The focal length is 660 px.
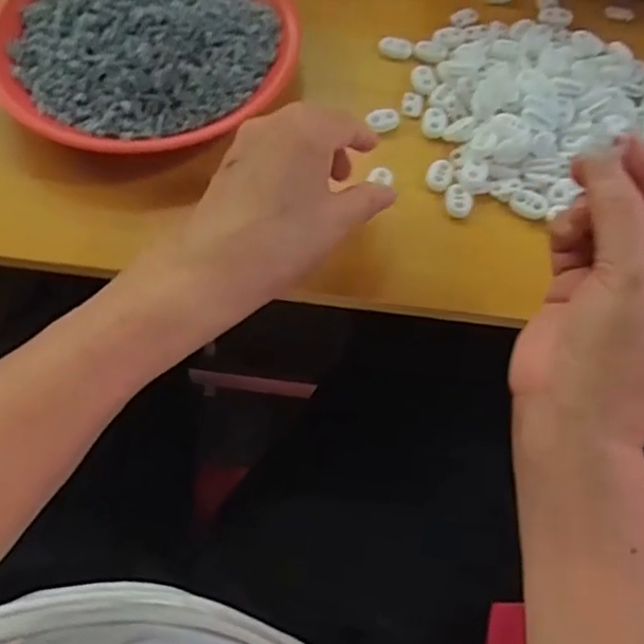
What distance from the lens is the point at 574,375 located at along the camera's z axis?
0.261m

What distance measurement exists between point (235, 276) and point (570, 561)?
18.2 cm

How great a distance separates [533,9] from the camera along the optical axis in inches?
18.95

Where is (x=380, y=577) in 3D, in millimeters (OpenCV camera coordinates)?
(37, 161, 415)

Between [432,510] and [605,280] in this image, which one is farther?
[432,510]

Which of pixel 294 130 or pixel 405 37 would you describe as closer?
pixel 294 130

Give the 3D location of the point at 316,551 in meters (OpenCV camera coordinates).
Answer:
(-0.004, 0.147, 0.425)

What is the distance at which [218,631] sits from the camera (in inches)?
13.59

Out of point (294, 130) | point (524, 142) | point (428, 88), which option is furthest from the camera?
point (428, 88)

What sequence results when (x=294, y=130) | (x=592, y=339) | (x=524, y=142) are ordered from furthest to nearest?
(x=524, y=142), (x=294, y=130), (x=592, y=339)

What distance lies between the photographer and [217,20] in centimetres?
42.2

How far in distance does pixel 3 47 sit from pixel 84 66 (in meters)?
0.061

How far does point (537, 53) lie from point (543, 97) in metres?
0.045

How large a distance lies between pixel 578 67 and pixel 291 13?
0.190 m

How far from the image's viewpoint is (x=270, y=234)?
0.945ft

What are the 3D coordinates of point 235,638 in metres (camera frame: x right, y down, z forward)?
(-0.045, 0.165, 0.344)

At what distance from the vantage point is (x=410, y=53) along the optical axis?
455 millimetres

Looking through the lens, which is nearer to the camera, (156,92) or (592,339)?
(592,339)

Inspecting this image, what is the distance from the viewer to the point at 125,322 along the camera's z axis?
0.269 metres

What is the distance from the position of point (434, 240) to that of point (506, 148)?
7.3cm

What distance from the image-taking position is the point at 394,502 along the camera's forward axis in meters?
0.435

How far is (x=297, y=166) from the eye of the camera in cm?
29.1

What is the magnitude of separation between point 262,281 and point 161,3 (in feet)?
0.751
